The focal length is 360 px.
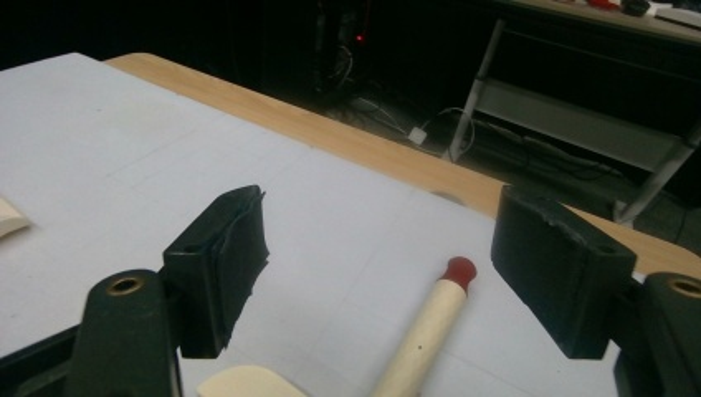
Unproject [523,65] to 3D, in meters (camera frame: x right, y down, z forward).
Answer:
(0.680, -0.521, 1.402)

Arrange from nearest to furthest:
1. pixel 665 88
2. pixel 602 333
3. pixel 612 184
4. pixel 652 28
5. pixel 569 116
pixel 602 333, pixel 652 28, pixel 665 88, pixel 569 116, pixel 612 184

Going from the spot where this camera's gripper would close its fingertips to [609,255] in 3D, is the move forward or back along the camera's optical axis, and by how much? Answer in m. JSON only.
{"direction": "back", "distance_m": 0.046}

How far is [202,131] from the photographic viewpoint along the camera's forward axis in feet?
1.287

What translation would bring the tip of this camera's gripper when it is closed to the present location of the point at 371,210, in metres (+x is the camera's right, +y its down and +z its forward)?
(0.010, 0.005, 0.212)

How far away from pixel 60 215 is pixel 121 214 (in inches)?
1.68

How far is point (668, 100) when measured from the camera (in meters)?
1.242

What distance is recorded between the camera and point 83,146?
34.7 centimetres

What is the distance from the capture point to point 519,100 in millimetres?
1479

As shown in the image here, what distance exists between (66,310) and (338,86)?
5.699 ft

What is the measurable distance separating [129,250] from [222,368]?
11.9 cm

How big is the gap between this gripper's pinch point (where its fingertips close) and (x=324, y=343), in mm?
143

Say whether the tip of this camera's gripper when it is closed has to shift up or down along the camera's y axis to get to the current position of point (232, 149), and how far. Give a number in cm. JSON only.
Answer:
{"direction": "up", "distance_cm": 5.7}

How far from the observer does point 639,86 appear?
126.2 cm

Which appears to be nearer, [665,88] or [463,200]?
[463,200]

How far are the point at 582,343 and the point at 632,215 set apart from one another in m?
1.765

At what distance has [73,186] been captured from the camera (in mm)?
304

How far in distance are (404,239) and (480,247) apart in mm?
65

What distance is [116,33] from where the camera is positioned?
1.189m

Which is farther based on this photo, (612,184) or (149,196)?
(612,184)

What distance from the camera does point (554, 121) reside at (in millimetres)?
1463

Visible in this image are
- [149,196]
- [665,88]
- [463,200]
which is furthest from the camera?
[665,88]

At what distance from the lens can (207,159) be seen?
0.354m

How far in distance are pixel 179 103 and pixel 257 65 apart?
1052 mm

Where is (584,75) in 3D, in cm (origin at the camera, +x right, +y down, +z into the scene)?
(87.1, -45.7, 132.4)

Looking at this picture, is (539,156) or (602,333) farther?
(539,156)

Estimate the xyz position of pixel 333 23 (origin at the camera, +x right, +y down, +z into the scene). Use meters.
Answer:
(-0.080, -0.829, 1.705)
